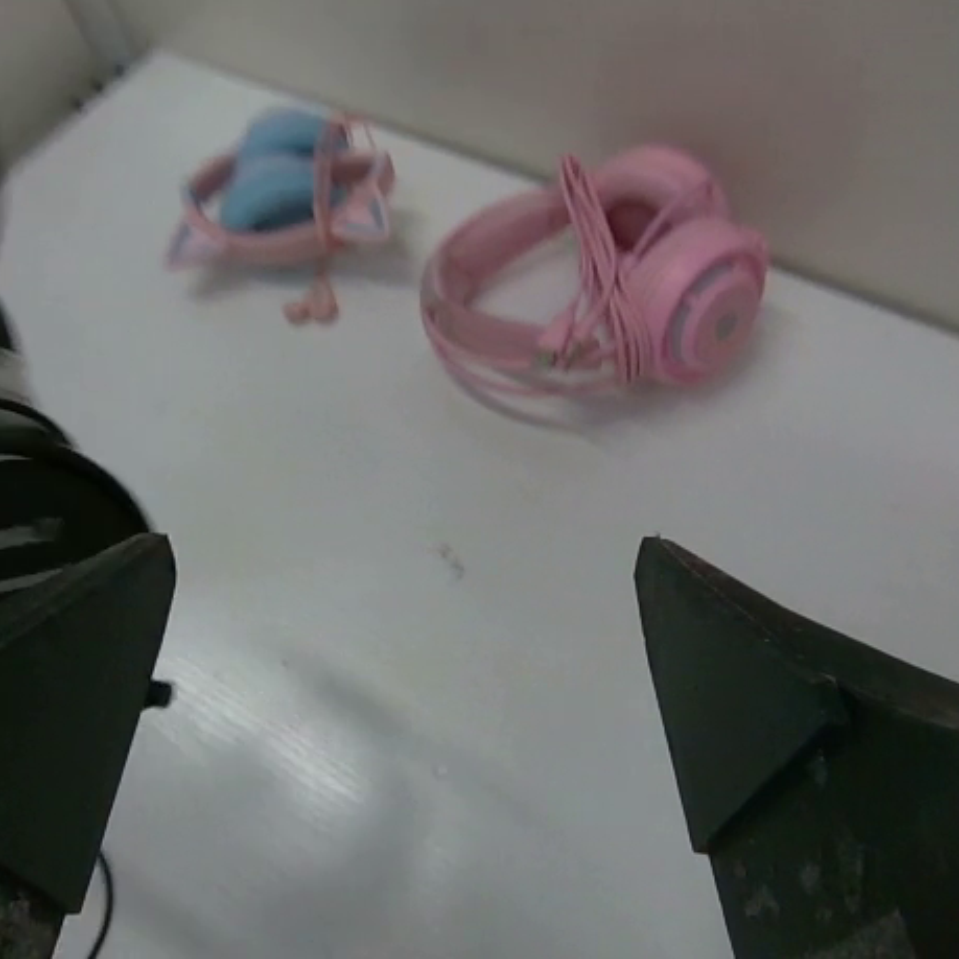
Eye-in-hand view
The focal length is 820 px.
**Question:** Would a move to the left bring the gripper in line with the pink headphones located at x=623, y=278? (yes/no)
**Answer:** No.

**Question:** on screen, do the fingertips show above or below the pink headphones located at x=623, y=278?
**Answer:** Below.

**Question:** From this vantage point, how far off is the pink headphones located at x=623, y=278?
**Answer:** 490 millimetres.

